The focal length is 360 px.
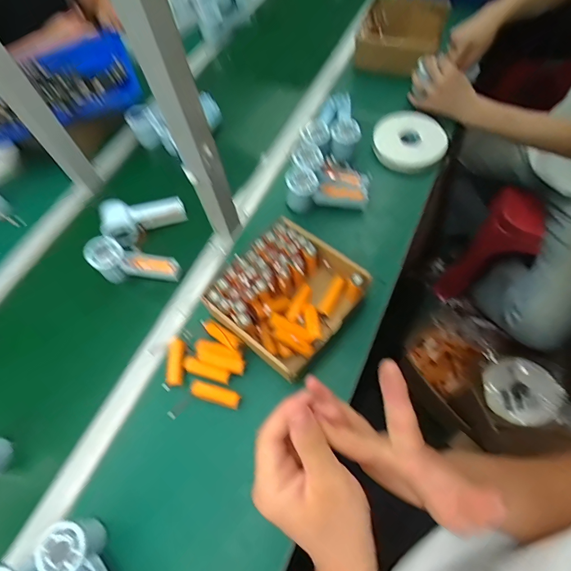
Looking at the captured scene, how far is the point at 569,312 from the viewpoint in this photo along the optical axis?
0.920 m

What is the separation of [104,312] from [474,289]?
4.095ft

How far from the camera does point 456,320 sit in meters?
1.130

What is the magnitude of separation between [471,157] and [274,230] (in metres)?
0.781

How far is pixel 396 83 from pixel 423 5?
176 mm

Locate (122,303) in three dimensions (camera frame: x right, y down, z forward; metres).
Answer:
(-0.322, 0.036, 0.708)

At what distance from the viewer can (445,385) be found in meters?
1.121

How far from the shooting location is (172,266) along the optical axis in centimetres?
63.6

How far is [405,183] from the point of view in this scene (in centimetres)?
69.5

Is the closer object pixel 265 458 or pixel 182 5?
pixel 265 458

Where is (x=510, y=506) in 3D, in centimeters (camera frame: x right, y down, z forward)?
(21.1, 20.7, 32.9)

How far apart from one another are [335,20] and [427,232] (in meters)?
0.775

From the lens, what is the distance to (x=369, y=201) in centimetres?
67.9

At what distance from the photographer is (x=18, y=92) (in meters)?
0.587

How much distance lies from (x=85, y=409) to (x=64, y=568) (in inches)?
13.99

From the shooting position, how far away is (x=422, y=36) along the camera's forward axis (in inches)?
31.00

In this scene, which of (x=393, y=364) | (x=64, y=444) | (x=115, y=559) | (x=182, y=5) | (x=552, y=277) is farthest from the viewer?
(x=182, y=5)

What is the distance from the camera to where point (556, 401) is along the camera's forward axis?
0.910 meters

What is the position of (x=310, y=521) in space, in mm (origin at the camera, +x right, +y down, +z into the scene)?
(18, 168, 251)

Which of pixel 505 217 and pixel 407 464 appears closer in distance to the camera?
pixel 407 464

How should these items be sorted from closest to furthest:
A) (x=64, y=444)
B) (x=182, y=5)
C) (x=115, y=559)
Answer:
(x=115, y=559), (x=64, y=444), (x=182, y=5)

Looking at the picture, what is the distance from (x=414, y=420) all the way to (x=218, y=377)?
355 mm

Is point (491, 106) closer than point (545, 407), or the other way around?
point (491, 106)
